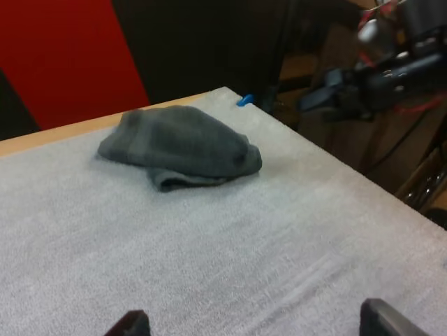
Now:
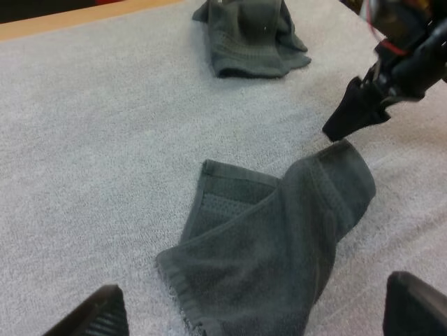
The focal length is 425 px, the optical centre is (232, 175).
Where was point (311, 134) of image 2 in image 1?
[254, 240]
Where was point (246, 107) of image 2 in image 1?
[189, 219]
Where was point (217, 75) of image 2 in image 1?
[159, 190]
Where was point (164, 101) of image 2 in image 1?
[107, 221]
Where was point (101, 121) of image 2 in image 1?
[42, 248]
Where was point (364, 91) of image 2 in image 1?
moved
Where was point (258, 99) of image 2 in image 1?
[200, 210]
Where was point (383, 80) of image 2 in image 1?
moved
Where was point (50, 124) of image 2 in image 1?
out of view
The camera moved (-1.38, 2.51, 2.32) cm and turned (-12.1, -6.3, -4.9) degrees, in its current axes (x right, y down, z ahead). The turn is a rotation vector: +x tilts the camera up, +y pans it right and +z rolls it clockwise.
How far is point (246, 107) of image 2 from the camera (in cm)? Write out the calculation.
Match in image 1: (189, 219)
Lens distortion: small
With the camera's turn undone = (189, 219) rotated by (12.1, 6.3, 4.9) degrees = (236, 127)
Parallax in y = 127 - 107 = 20 px
Pixels from centre = 127 - 175 = -48 px
Depth = (focal length * move down - pixels from centre * move ahead) / parallax = (425 * 2.51 - (-48) * 2.32) / 20 = (1066.75 - (-111.36)) / 20 = 1178.11 / 20 = 58.9 cm
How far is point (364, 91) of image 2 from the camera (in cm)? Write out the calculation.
Match in image 1: it moved, so can't triangulate
Estimated depth ~ 42.9 cm
